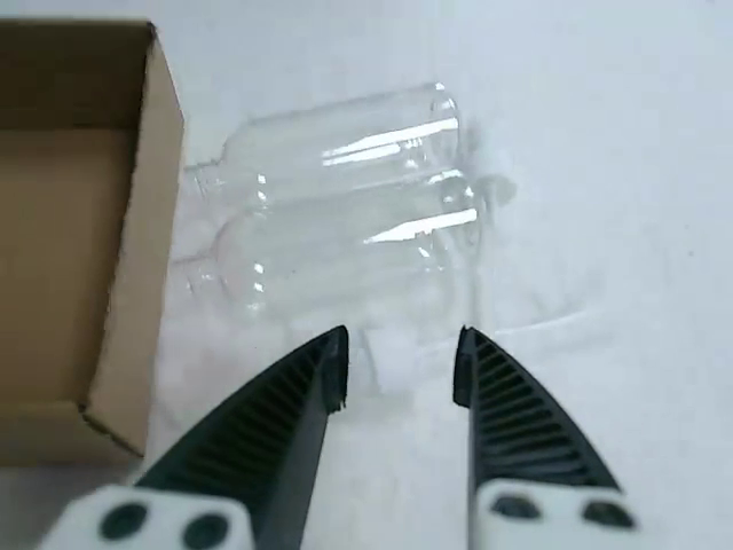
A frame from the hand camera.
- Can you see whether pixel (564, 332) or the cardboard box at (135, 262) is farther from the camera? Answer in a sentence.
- Pixel (564, 332) is more distant.
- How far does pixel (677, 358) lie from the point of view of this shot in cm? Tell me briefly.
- Approximately 20.8 cm.
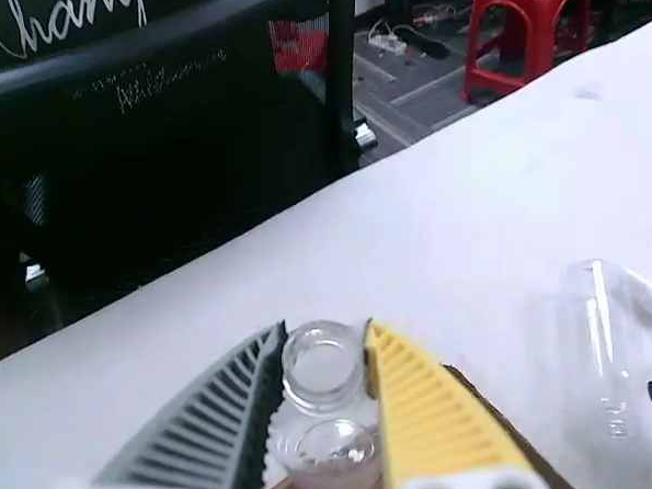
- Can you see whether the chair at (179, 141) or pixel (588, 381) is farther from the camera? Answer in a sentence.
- The chair at (179, 141) is more distant.
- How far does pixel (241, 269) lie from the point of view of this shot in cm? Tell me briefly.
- Approximately 41.8 cm.
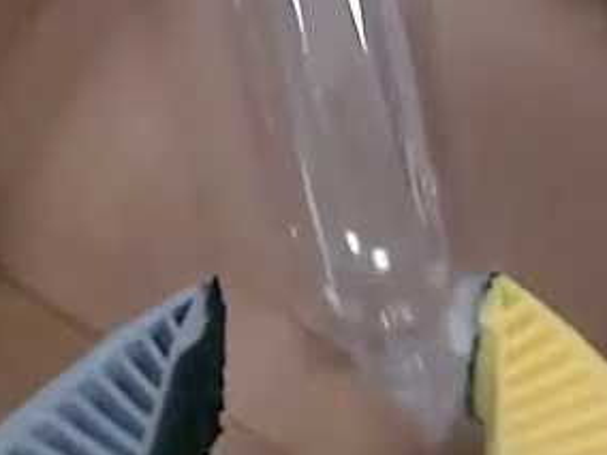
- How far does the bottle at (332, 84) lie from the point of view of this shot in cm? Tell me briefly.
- Approximately 20.1 cm.
